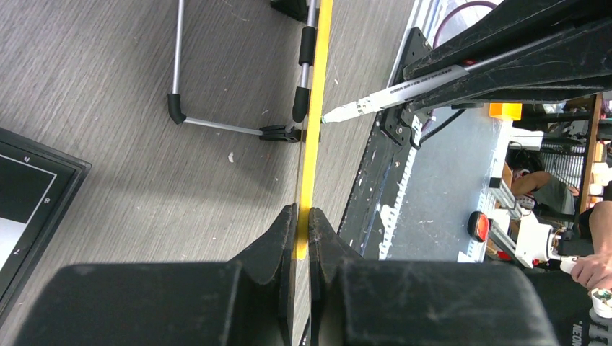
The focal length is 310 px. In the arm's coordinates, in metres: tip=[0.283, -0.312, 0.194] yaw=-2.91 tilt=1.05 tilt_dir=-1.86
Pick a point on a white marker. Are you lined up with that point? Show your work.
White marker: at (398, 94)
Spot straight below the gripper: (174, 191)
Offset right in the picture ≈ 0.045 m
Offset up in the picture ≈ 0.058 m
Picture right, in the arm's axes = (cos(yaw), sin(yaw)) = (cos(-2.91), sin(-2.91)) = (-0.973, -0.230)
Picture up, in the arm's axes = (-sin(yaw), cos(yaw)) = (0.230, -0.973)
Move = offset right · picture right + offset up · picture up = 0.045 · (-0.973, -0.230) + 0.058 · (0.230, -0.973) = (-0.030, -0.067) m
Goal = tip + move = (0.283, -0.312) + (-0.030, -0.067) = (0.253, -0.379) m
Distance to move = √((-0.030)² + (-0.067)²) = 0.073 m
Lined up (within 0.02 m)? 0.073 ≥ 0.02, so no
